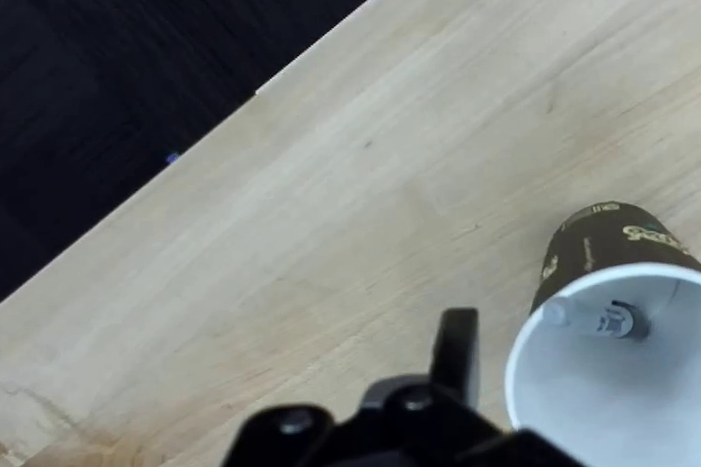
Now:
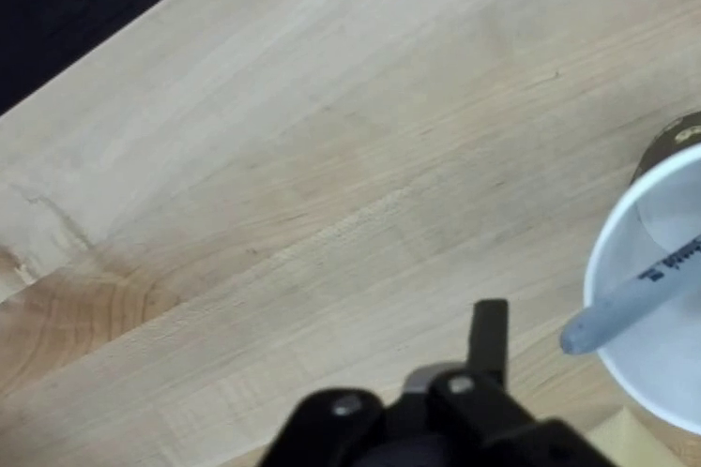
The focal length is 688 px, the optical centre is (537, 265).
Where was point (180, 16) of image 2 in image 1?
[134, 220]
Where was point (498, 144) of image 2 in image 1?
[435, 288]
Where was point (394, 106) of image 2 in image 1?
[339, 269]
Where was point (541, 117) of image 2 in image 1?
[469, 261]
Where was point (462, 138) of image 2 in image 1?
[402, 287]
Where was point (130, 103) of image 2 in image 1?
[97, 298]
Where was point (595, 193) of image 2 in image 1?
[525, 316]
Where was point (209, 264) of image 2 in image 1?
[189, 423]
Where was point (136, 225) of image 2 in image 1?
[115, 400]
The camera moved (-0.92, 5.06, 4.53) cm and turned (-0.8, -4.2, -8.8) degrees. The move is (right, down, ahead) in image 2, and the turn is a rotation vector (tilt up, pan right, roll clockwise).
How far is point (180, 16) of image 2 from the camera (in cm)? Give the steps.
In image 1: (134, 220)
Lens distortion: small
Without the rotation = (134, 220) rotated by (0.8, 4.2, 8.8) degrees = (210, 157)
Parallax in y = 157 - 16 = 141 px
Pixels from centre = 157 - 265 = -108 px
Depth = (focal length · move down - pixels from centre · move ahead) / parallax = (688 · 5.06 - (-108) · 4.53) / 141 = (3481.28 - (-489.24)) / 141 = 3970.52 / 141 = 28.2 cm
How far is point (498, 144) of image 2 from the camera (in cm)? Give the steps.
In image 1: (435, 288)
Lens distortion: small
Without the rotation = (435, 288) rotated by (0.8, 4.2, 8.8) degrees = (484, 266)
Parallax in y = 266 - 144 = 122 px
Pixels from centre = 266 - 265 = 1 px
Depth = (focal length · move down - pixels from centre · move ahead) / parallax = (688 · 5.06 - 1 · 4.53) / 122 = (3481.28 - 4.53) / 122 = 3476.75 / 122 = 28.5 cm
